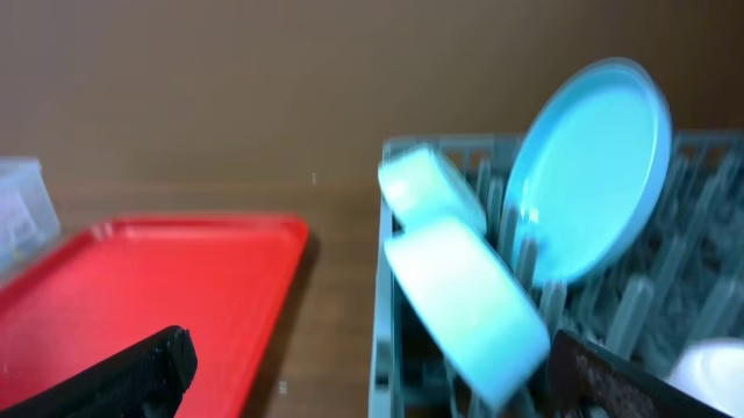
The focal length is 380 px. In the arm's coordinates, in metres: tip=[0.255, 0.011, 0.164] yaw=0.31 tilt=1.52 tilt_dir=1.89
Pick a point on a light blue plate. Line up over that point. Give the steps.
Light blue plate: at (587, 175)
Spot straight below the gripper: below the picture
Gap right in the picture ≈ 0.184 m
Gap up in the picture ≈ 0.234 m
Picture right, in the arm's axes = (cos(yaw), sin(yaw)) = (cos(0.31), sin(0.31)) = (0.952, 0.305)
Picture up, in the arm's axes = (-sin(yaw), cos(yaw)) = (-0.305, 0.952)
Move = gap right × picture right + gap up × picture up = 0.184 × (0.952, 0.305) + 0.234 × (-0.305, 0.952) = (0.104, 0.279) m
New position = tip + move = (0.255, 0.011) + (0.104, 0.279) = (0.359, 0.290) m
Length of the move = √(0.104² + 0.279²) = 0.298 m
Lined up before moving (within 0.02 m)? 0.298 ≥ 0.02, so no
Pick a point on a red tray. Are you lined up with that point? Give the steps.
Red tray: at (151, 273)
Spot straight below the gripper: below the picture
Gap right in the picture ≈ -0.251 m
Gap up in the picture ≈ 0.265 m
Picture right, in the arm's axes = (cos(yaw), sin(yaw)) = (cos(0.31), sin(0.31)) = (0.952, 0.305)
Picture up, in the arm's axes = (-sin(yaw), cos(yaw)) = (-0.305, 0.952)
Move = gap right × picture right + gap up × picture up = -0.251 × (0.952, 0.305) + 0.265 × (-0.305, 0.952) = (-0.320, 0.176) m
New position = tip + move = (0.255, 0.011) + (-0.320, 0.176) = (-0.065, 0.187) m
Length of the move = √((-0.320)² + 0.176²) = 0.365 m
Lined up (within 0.02 m)? 0.365 ≥ 0.02, so no
